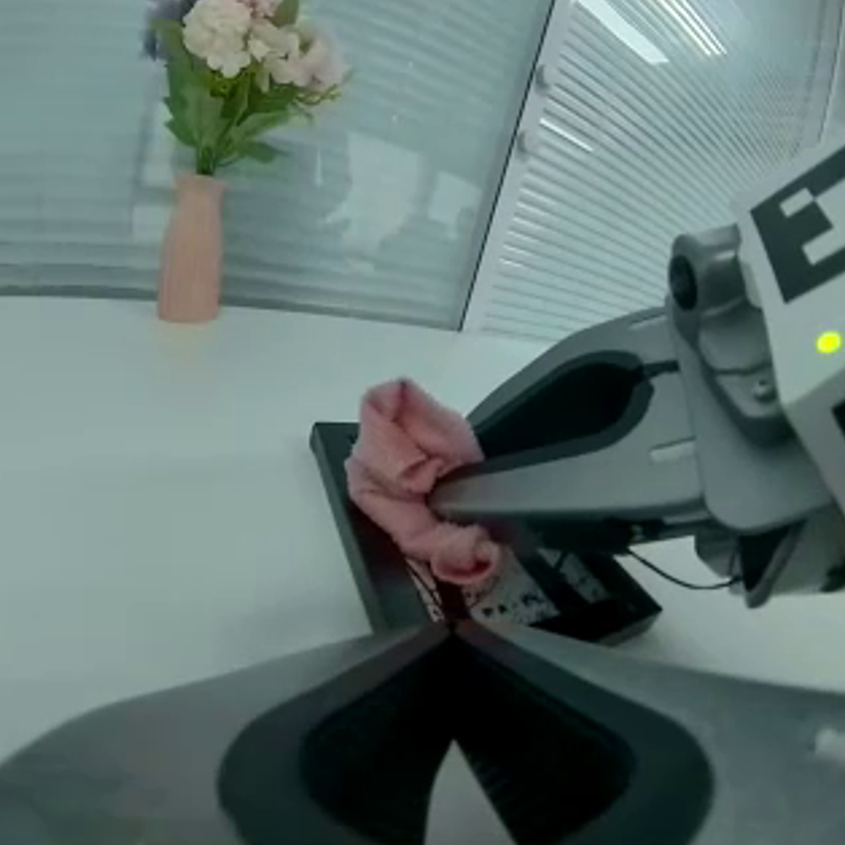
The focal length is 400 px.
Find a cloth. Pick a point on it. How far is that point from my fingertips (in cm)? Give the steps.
Where the fingertips would meet: pixel (463, 596), depth ≈ 11.0 cm
Cloth: pixel (415, 466), depth ≈ 14.8 cm
Forward = object depth - fingertip depth = 14.8 - 11.0 = 3.8 cm
Right of the fingertips ≈ -1.5 cm
Down from the fingertips ≈ -3.2 cm
Total distance = sqrt(forward^2 + right^2 + down^2) = sqrt(3.8^2 + (-1.5)^2 + (-3.2)^2) = 5.2 cm
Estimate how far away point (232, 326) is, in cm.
34.9
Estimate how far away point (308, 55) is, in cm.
22.5
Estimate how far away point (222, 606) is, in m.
0.114
